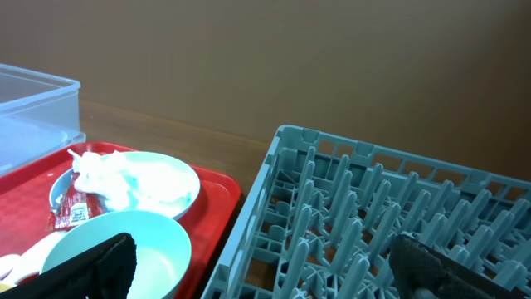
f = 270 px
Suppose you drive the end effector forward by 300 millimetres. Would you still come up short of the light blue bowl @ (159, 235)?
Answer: No
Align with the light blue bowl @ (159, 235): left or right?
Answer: Left
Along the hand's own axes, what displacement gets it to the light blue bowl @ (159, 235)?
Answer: Left by 114 millimetres, down by 138 millimetres and forward by 156 millimetres
